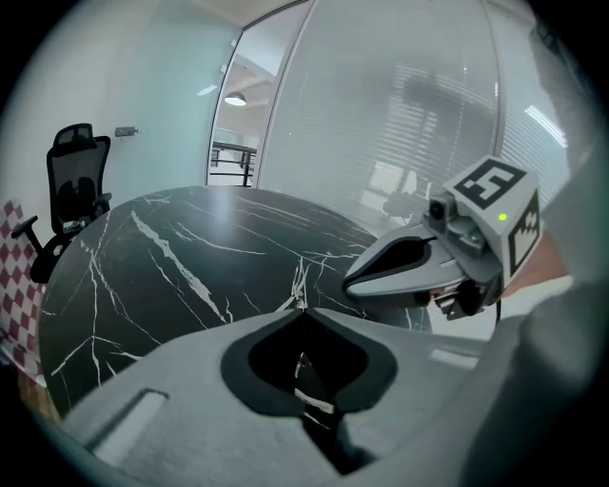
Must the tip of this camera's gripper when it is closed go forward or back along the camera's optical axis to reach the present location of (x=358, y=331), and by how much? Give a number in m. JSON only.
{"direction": "back", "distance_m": 0.041}

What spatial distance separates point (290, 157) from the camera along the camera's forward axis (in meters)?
0.706

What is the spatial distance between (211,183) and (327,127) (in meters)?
1.764

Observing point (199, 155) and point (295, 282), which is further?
point (199, 155)

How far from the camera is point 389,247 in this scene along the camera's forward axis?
14.1 cm

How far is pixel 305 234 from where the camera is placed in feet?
1.137

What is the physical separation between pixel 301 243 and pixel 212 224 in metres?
0.194

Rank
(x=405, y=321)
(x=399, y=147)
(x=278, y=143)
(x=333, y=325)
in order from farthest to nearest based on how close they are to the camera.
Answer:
(x=278, y=143) > (x=399, y=147) > (x=405, y=321) > (x=333, y=325)

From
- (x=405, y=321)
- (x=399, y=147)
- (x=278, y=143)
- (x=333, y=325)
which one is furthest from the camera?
(x=278, y=143)

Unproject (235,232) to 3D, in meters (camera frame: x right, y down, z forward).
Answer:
(-0.139, -0.018, 0.270)

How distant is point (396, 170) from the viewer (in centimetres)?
47.9

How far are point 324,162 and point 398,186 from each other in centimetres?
34.2

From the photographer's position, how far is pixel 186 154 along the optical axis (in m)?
1.035

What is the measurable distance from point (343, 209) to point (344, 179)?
0.451 feet

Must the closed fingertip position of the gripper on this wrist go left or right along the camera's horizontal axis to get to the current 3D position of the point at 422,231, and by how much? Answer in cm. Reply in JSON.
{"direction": "right", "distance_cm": 11.7}

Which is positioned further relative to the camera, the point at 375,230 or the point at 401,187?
the point at 375,230

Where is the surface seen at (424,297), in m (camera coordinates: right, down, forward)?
(0.094, 0.044, 0.089)

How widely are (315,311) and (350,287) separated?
47mm

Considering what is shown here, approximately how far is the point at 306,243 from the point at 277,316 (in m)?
0.220

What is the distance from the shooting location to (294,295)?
0.594 ft

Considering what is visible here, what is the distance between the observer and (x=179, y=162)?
1.009m

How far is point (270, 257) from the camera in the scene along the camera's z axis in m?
0.235

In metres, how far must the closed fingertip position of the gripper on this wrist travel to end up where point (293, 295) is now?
0.076

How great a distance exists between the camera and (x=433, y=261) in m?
0.092

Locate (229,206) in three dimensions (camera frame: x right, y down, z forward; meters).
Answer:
(-0.212, -0.098, 0.373)

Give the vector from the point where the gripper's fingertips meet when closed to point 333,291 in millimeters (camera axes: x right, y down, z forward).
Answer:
(34, 21, 95)

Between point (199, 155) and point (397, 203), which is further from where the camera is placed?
point (199, 155)
